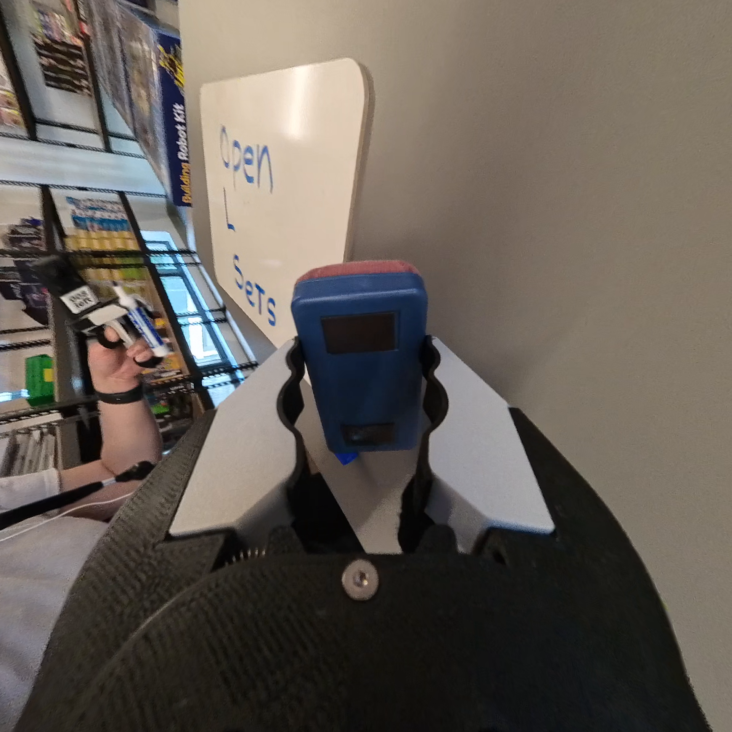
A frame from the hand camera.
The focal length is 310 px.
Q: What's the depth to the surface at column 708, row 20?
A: approx. 3.0 inches
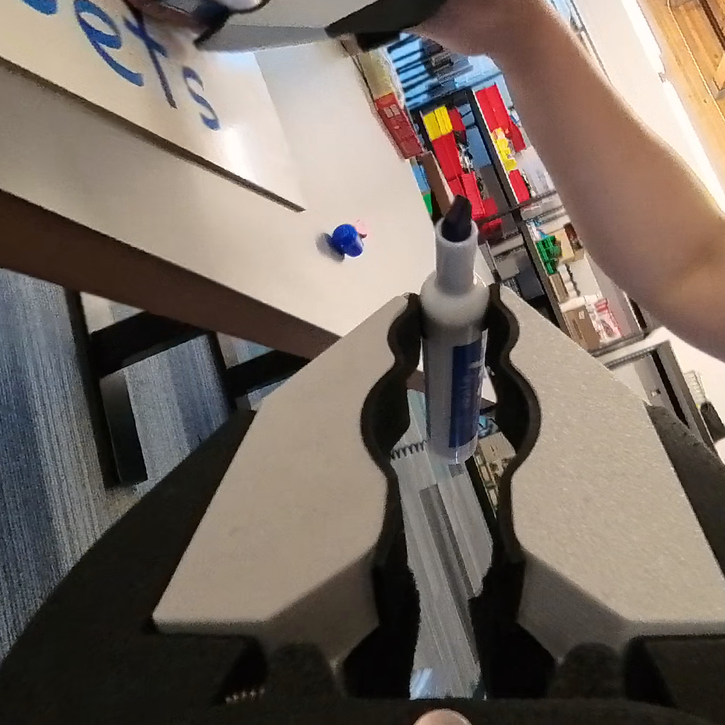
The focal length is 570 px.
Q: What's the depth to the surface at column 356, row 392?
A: approx. 3.9 inches
